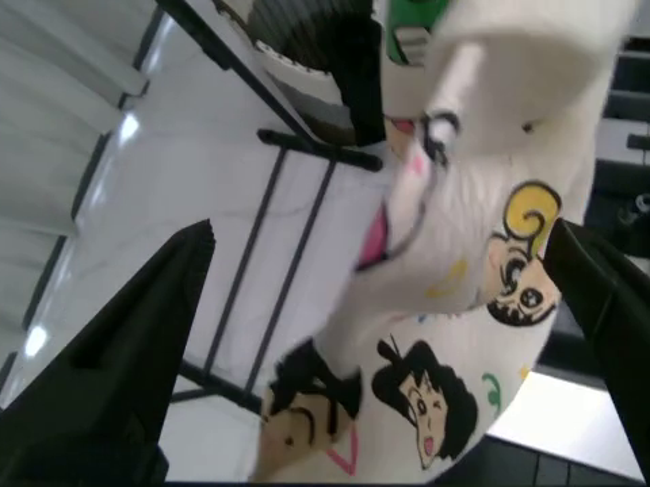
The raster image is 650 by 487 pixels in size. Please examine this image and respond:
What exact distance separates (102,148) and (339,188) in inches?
35.94

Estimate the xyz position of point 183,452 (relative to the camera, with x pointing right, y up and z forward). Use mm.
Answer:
(-384, -573, 1208)

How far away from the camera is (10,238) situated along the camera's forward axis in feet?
4.59

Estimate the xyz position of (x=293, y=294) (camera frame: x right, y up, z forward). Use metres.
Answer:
(-0.084, -0.139, 1.205)

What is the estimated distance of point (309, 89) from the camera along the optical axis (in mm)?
898

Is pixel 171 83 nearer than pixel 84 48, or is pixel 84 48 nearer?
pixel 84 48

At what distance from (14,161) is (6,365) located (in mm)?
667

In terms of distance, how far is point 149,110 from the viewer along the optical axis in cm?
156.3

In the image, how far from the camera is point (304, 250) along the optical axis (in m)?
1.23

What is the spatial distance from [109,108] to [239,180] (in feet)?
1.86

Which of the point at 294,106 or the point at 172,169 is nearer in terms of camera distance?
the point at 294,106

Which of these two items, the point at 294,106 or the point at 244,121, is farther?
the point at 244,121

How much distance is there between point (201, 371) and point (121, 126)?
924 mm

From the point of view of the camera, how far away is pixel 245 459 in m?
1.14

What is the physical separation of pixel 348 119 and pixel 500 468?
860 mm

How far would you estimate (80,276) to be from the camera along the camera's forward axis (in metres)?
1.49

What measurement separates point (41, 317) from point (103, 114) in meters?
0.71

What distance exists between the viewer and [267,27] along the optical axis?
34.13 inches

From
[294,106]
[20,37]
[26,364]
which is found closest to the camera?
[294,106]

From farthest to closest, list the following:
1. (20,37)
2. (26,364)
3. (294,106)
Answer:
1. (26,364)
2. (20,37)
3. (294,106)

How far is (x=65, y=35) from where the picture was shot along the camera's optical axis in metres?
1.32

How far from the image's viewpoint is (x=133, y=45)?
5.162 ft

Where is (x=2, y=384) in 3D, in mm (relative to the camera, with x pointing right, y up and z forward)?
(-1059, -466, 1475)
